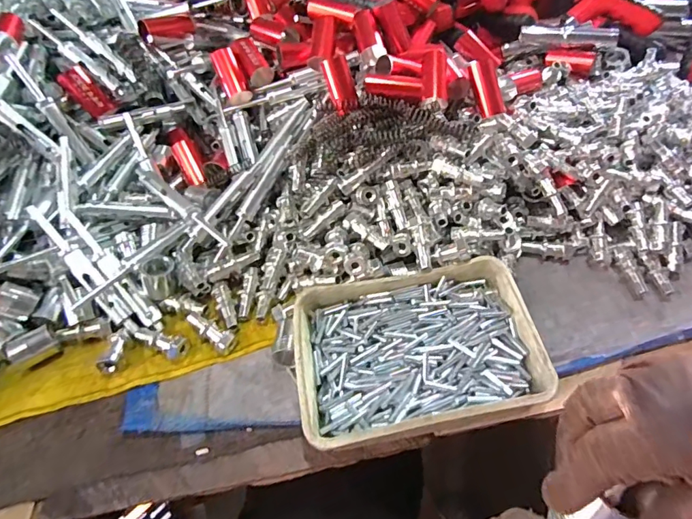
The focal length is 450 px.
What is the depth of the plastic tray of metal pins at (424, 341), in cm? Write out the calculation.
Edges: (296, 386), (543, 341)
True size ~ 21.8 cm
Size in pixels = sqrt((543 - 296)**2 + (386 - 341)**2) = 251 px
Depth = focal length * true size / size in pixels = 450 * 21.8 / 251 = 39.1 cm
